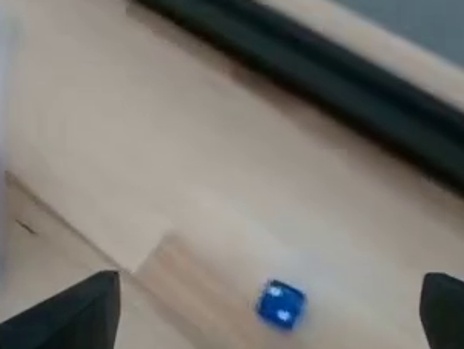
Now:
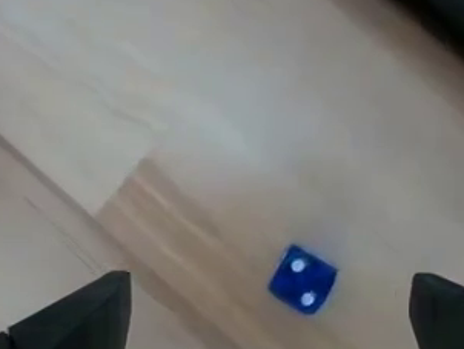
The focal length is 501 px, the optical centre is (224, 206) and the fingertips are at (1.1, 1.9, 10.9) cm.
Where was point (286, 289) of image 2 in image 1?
[269, 312]
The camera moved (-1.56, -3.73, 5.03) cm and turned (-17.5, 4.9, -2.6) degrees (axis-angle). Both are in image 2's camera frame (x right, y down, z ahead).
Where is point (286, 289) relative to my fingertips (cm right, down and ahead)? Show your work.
Same point in image 1: (269, 312)
Lens distortion: small
With the camera's turn undone = (269, 312) rotated by (17.5, -4.9, 2.6) degrees = (224, 158)
Disparity in y = 158 - 289 = -131 px
Pixels from centre = 158 - 206 = -48 px
Depth = (focal length * move down - pixels from centre * move ahead) / disparity = (501 * (-3.73) - (-48) * 5.03) / (-131) = (-1868.73 - (-241.44)) / (-131) = -1627.29 / (-131) = 12.4 cm
Right of the camera = (x - centre x) * depth / focal length = (286 - 224) * 12.4 / 501 = 1.5 cm
Down from the camera = (y - centre y) * depth / focal length = (289 - 206) * 12.4 / 501 = 2.1 cm
Offset = (right, down, depth) - fingertips = (1.5, 2.1, 12.4) - (1.1, 1.9, 10.9) = (0.4, 0.2, 1.5) cm
Between the fingers? maybe
